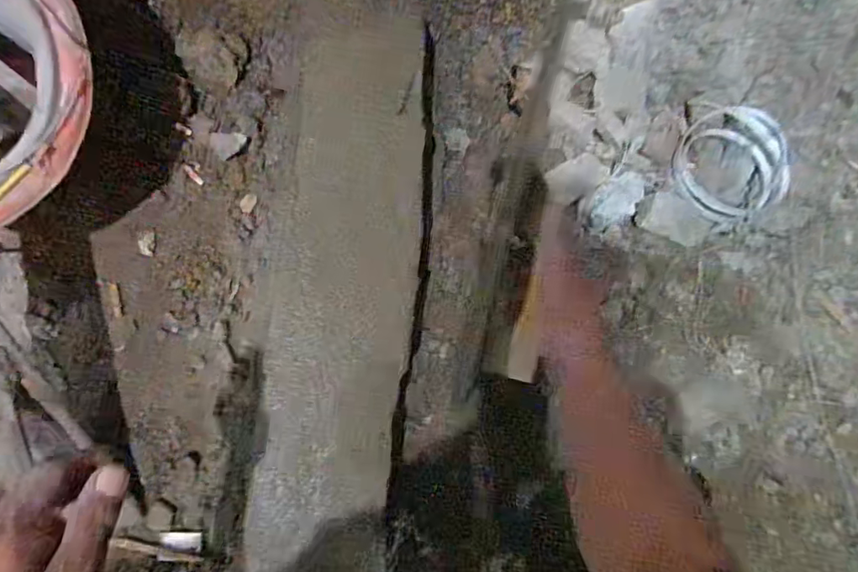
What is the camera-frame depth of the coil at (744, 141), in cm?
66.3
